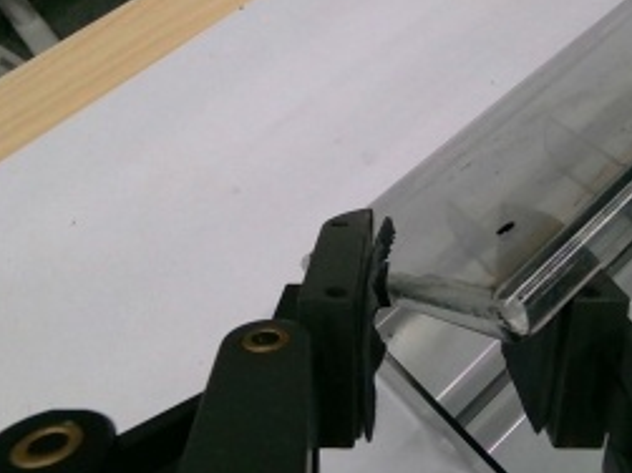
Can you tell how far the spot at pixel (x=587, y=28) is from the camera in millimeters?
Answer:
Approximately 271 mm.
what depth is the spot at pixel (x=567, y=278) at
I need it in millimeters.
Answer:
Approximately 78 mm.
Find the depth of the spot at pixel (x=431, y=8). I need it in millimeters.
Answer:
Approximately 303 mm.
